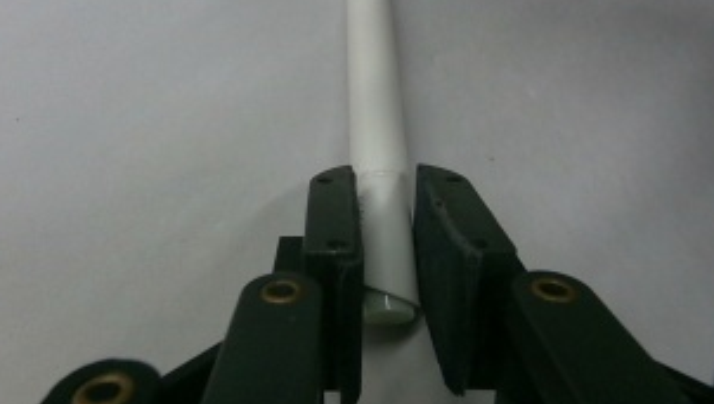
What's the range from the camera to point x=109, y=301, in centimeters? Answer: 10.8 cm
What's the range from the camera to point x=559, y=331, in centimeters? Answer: 6.2 cm
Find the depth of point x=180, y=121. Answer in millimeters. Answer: 131 mm
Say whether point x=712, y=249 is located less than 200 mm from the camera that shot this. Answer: Yes
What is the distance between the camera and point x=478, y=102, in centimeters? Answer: 13.5 cm
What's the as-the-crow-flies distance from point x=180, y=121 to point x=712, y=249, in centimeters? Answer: 13.0 cm
